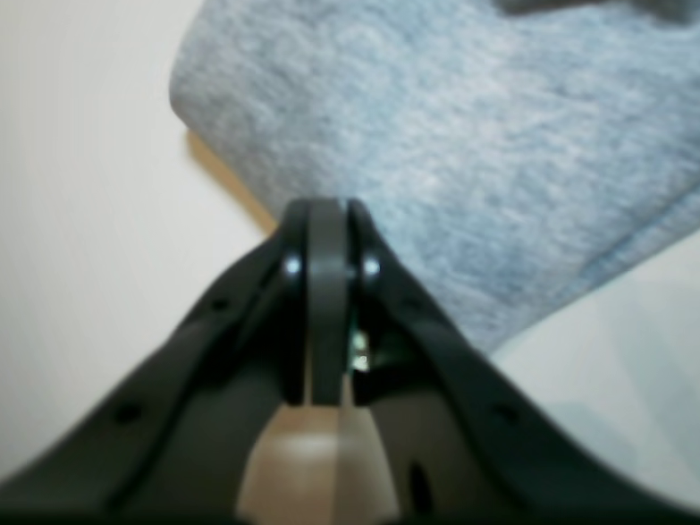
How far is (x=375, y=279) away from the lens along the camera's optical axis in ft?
0.301

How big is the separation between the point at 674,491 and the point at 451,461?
9.0cm

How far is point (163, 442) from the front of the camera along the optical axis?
5.8 centimetres

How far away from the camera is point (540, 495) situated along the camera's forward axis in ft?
0.172

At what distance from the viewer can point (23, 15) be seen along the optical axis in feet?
0.643

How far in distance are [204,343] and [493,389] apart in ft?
0.141

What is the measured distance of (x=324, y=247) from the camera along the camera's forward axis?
9.4cm

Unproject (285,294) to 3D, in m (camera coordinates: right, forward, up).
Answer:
(-0.012, 0.091, -0.006)

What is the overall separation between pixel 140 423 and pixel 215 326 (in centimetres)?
2.1

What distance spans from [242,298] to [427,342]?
0.033 metres

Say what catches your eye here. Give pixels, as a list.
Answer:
- T-shirt (457, 106)

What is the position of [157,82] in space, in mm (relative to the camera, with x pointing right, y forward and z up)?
(-69, 169, 64)

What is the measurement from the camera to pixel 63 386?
0.219 meters

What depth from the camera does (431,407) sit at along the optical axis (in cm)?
7.1

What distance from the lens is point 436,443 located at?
70mm
